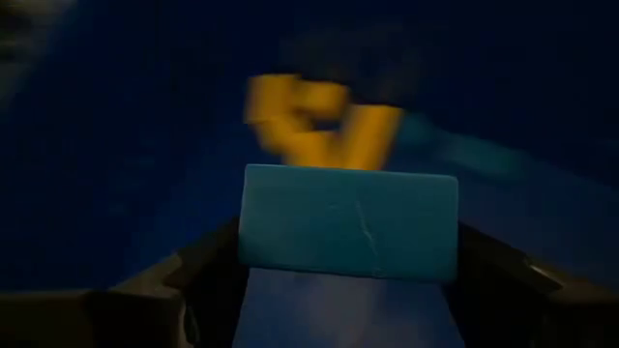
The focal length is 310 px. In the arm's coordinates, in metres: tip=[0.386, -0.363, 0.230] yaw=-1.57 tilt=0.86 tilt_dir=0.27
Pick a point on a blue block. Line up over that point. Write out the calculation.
Blue block: pixel (349, 237)
Spot straight below the gripper: (342, 228)
Offset right in the image ≈ 0.007 m
Offset up in the image ≈ -0.009 m
Image right, in the arm's axes = (cos(yaw), sin(yaw)) = (cos(-1.57), sin(-1.57)) = (0.001, -1.000)
Image up, in the arm's axes = (-sin(yaw), cos(yaw)) = (1.000, 0.001)
Move = offset right × image right + offset up × image up = 0.007 × (0.001, -1.000) + (-0.009) × (1.000, 0.001) = (-0.009, -0.007) m
Goal = tip + move = (0.386, -0.363) + (-0.009, -0.007) = (0.377, -0.370) m
Distance to move = √((-0.009)² + (-0.007)²) = 0.011 m
Lined up before moving (within 0.02 m)? 0.011 < 0.02, so yes
